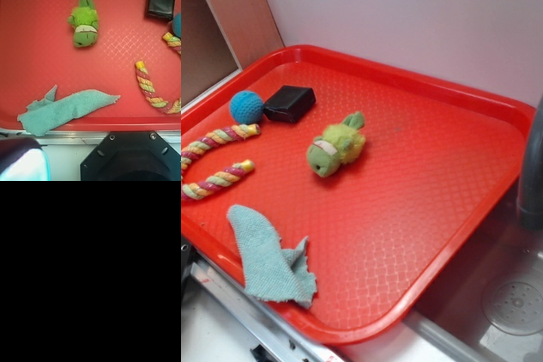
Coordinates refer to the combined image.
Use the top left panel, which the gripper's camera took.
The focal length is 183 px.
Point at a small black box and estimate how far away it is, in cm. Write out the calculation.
Pixel: (160, 2)
Opposite edges: (146, 2), (174, 5)
Size in pixels = sqrt((174 - 146)^2 + (5 - 2)^2) = 28 px
Real size ≈ 4.3 cm
Depth = focal length * real size / size in pixels = 183 * 4.3 / 28 = 28.1 cm
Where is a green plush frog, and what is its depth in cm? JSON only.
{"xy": [84, 28], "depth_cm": 26.8}
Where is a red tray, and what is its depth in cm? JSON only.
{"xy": [28, 90], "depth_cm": 28.5}
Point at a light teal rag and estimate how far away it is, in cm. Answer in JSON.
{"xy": [63, 111], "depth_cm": 26.7}
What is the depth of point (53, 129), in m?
0.269
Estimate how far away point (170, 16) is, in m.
0.281
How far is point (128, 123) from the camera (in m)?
0.272
